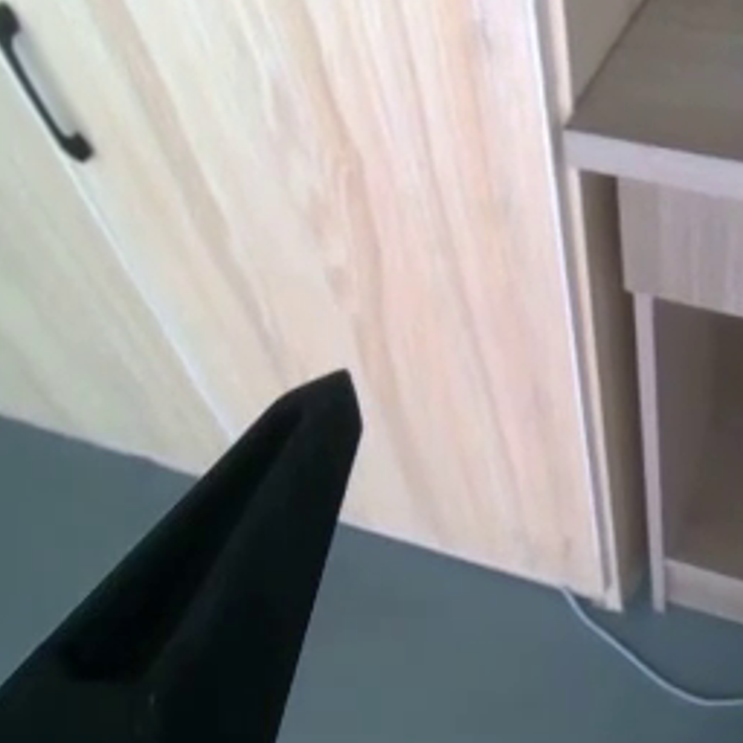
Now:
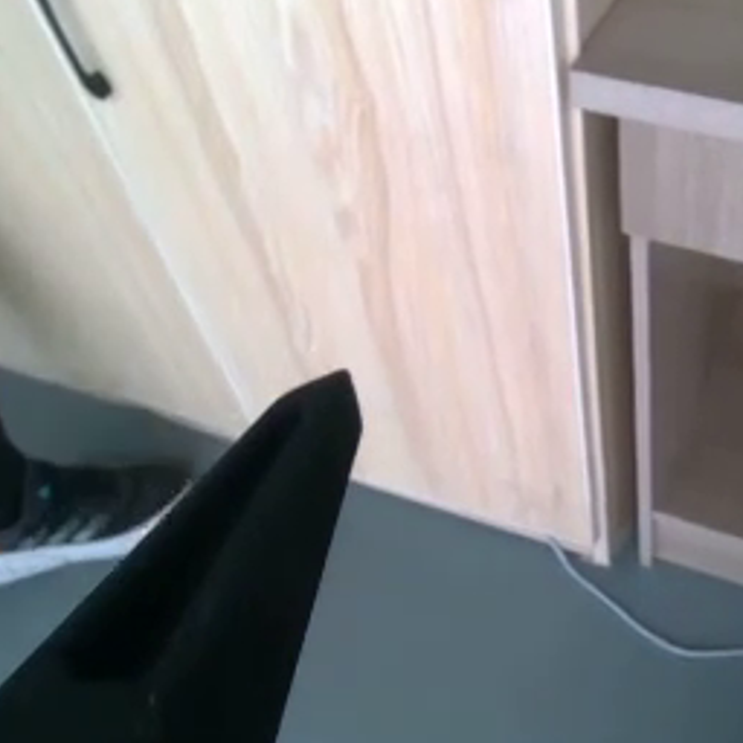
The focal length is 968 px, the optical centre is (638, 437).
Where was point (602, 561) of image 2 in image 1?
[614, 607]
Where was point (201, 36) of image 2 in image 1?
[181, 98]
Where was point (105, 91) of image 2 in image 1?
[86, 153]
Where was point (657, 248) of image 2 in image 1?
[662, 305]
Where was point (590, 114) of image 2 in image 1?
[587, 173]
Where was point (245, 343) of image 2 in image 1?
[242, 400]
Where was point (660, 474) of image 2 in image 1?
[671, 523]
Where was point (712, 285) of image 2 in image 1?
[721, 326]
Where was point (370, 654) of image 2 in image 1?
[377, 709]
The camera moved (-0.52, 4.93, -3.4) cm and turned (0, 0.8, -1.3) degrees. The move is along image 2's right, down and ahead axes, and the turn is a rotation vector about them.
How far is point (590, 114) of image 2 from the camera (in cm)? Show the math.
Same point in image 1: (587, 173)
Lens distortion: small
With the camera's turn undone = (587, 173) rotated by (0, -0.8, 1.3) degrees = (579, 172)
Parallax in y = 172 - 114 = 58 px
Pixels from centre = 172 - 437 = -265 px
Depth = (focal length × move down - pixels from centre × move ahead) / parallax = (968 × 4.93 - (-265) × (-3.4)) / 58 = (4772.24 - 901) / 58 = 3871.24 / 58 = 66.7 cm
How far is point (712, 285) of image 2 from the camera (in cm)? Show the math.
Same point in image 1: (721, 326)
Lens distortion: small
With the camera's turn undone = (721, 326) rotated by (0, -0.8, 1.3) degrees = (710, 328)
Parallax in y = 328 - 285 = 43 px
Pixels from centre = 328 - 437 = -109 px
Depth = (focal length × move down - pixels from centre × move ahead) / parallax = (968 × 4.93 - (-109) × (-3.4)) / 43 = (4772.24 - 370.6) / 43 = 4401.64 / 43 = 102.4 cm
